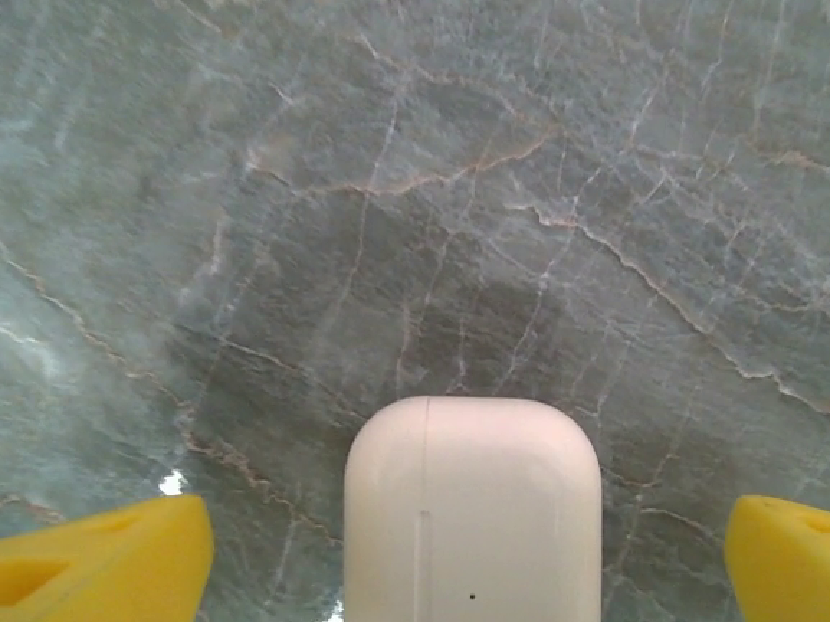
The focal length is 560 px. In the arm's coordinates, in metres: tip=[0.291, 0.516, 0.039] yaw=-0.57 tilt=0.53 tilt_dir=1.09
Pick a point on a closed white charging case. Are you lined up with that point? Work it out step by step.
Closed white charging case: at (472, 472)
Going straight down, the gripper lands at: (468, 520)
Error right in the image ≈ 0.000 m
Error up in the image ≈ 0.009 m
Image right, in the arm's axes = (cos(yaw), sin(yaw)) = (cos(-0.57), sin(-0.57)) = (0.842, -0.540)
Image up, in the arm's axes = (-sin(yaw), cos(yaw)) = (0.540, 0.842)
Move = error right * image right + error up * image up = 0.000 * (0.842, -0.540) + 0.009 * (0.540, 0.842) = (0.005, 0.008) m
New position = tip + move = (0.291, 0.516) + (0.005, 0.008) = (0.296, 0.524) m
Length of the move = sqrt(0.005^2 + 0.008^2) = 0.009 m
Lined up (within 0.02 m)? 0.009 < 0.02, so yes
